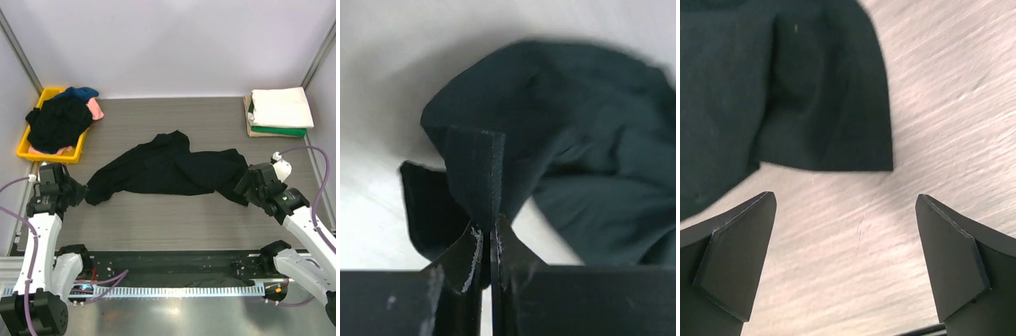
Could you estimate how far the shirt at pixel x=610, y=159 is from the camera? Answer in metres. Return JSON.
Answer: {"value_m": 0.34}
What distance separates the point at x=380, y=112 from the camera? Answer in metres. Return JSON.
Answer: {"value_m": 0.22}
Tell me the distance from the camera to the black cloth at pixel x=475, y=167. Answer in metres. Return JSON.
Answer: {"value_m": 0.12}
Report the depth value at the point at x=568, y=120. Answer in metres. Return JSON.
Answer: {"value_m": 0.27}
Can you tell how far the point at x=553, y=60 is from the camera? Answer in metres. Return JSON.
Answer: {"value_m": 0.27}
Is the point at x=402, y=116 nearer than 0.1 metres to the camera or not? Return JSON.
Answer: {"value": false}
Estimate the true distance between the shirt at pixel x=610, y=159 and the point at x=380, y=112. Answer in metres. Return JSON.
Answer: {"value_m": 0.23}
